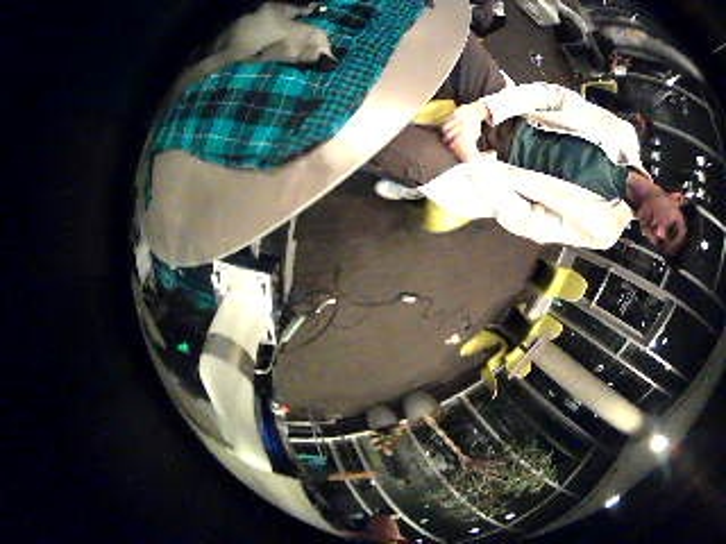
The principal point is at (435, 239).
How far back from the lens is the surface at (439, 370) (mm)? Roughly is fine.
2112 mm
Checking: how far is the surface at (443, 218) from my camera right now (mm)? Roughly is fine.
665 mm
Quick check: how far is the surface at (407, 286) from the surface at (427, 148) (mm)? Roughly is fine.
1061 mm
i need the depth for the surface at (550, 141)
[mm] Roughly is fine.
421 mm
Work out how much farther the surface at (407, 286) lies from the camera than the surface at (427, 148) does. [mm] Roughly is fine.
844 mm
